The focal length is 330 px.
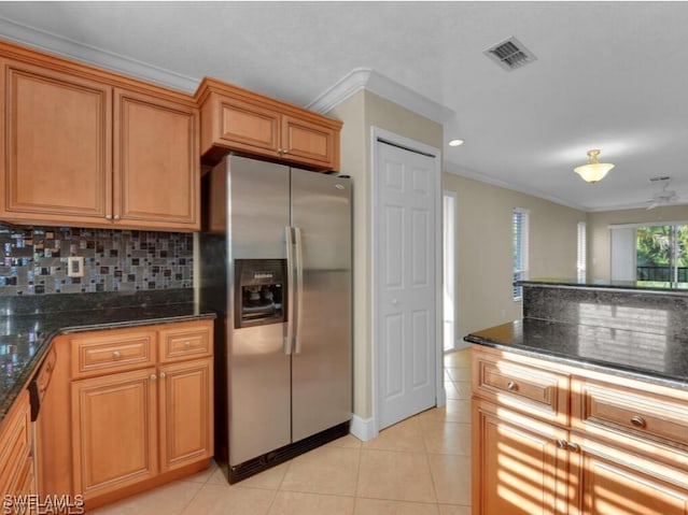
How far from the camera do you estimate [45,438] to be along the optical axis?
5.04ft

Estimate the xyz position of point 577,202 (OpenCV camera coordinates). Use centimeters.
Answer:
(524, -123, 746)

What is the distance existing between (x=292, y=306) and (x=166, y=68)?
177 cm

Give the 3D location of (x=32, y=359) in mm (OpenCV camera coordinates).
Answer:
(-1080, 355, 1157)

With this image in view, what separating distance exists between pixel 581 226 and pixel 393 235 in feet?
25.3

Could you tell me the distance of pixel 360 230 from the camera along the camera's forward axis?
2.40 metres

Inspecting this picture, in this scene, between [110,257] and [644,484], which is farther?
[110,257]

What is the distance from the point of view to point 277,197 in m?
2.03

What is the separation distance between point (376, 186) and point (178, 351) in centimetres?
165

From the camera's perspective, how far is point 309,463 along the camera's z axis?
2096mm

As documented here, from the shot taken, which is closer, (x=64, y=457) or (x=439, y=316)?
(x=64, y=457)

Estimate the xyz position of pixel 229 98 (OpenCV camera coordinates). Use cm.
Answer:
(-69, -97, 202)

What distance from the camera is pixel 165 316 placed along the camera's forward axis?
1.85 meters

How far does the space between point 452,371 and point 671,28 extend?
328 centimetres

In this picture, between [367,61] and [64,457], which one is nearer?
[64,457]

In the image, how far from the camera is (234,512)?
1.69 metres

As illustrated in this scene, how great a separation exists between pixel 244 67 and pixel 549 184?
5.35 metres

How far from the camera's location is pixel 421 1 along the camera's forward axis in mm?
1612

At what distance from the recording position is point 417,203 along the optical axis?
8.83 feet

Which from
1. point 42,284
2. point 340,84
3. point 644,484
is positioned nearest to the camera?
point 644,484

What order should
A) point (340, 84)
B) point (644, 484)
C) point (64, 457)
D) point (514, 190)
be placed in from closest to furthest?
point (644, 484) → point (64, 457) → point (340, 84) → point (514, 190)

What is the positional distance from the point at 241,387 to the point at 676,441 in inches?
72.8

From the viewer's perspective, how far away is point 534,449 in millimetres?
1279
